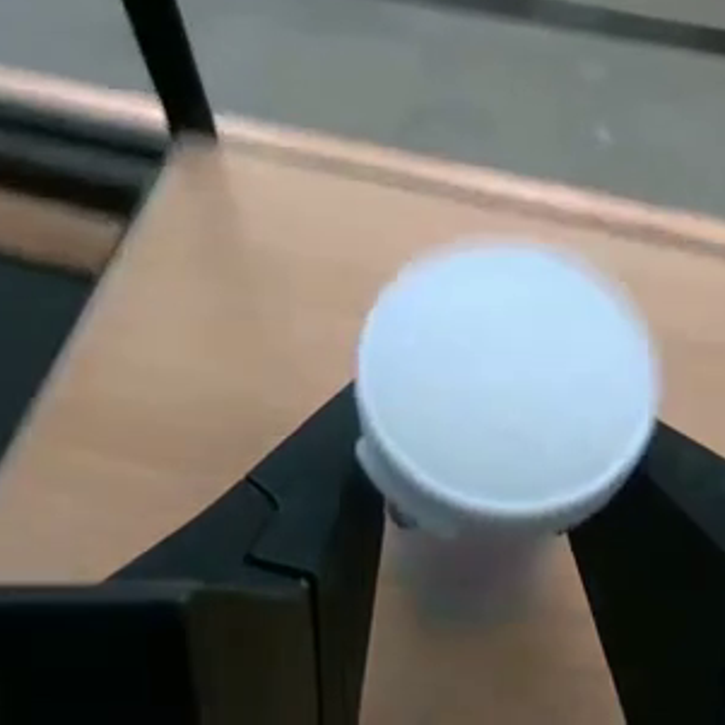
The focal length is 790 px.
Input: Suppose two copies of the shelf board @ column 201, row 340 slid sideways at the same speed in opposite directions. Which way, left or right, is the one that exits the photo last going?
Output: right
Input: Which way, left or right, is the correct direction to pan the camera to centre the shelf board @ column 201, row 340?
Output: left
